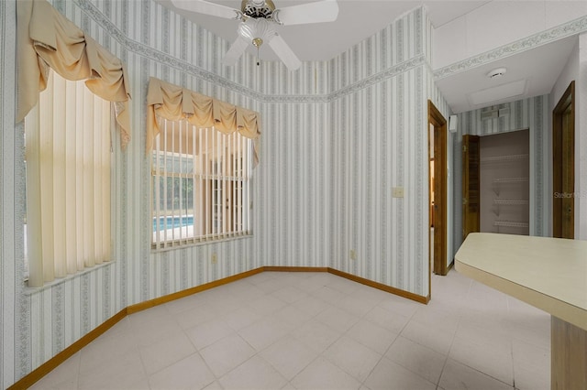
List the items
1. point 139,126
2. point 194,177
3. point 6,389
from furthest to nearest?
point 194,177 → point 139,126 → point 6,389

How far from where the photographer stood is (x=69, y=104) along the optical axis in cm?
163

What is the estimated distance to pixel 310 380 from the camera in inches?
53.0

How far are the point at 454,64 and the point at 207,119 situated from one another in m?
2.79

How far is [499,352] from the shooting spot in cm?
158

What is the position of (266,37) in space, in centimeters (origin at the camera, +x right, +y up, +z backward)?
(-21, 121, -171)

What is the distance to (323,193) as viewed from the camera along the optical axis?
10.8 ft

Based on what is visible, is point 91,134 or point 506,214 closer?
point 91,134

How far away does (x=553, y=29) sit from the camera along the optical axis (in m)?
1.89

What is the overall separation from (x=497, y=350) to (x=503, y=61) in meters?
2.56

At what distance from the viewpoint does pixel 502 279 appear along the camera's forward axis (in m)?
0.65

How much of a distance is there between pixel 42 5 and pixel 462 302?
407 cm

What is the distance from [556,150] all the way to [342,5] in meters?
3.00

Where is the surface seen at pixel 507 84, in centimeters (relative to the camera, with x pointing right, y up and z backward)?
(256, 132, -267)

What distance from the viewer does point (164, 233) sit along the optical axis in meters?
2.40

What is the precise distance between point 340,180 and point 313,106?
119cm

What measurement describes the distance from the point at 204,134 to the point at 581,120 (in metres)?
3.58

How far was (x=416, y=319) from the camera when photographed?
202 centimetres

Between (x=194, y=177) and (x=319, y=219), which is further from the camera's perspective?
(x=319, y=219)

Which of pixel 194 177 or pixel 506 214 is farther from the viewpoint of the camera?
pixel 506 214

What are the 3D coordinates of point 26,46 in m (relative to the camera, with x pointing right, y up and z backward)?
(-1.51, 0.84, -1.26)

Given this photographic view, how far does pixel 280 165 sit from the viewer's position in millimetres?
3287

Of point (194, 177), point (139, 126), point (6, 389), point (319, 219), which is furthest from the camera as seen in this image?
point (319, 219)
